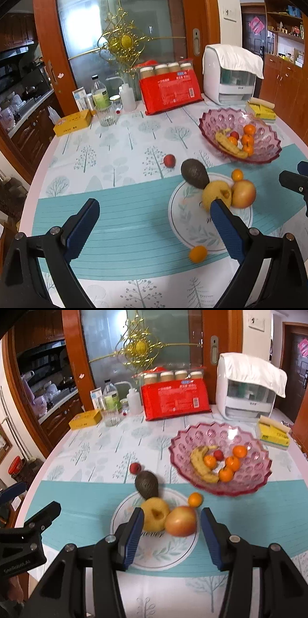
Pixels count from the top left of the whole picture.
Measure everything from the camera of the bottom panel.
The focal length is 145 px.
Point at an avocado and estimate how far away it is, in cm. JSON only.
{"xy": [147, 485], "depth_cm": 32.4}
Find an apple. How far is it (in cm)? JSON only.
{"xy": [181, 521], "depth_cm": 24.6}
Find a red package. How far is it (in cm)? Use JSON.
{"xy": [175, 399], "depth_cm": 54.0}
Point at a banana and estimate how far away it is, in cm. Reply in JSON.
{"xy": [201, 464], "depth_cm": 35.4}
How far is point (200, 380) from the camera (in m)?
0.521
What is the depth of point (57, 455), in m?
0.503
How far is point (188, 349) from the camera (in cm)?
51.1
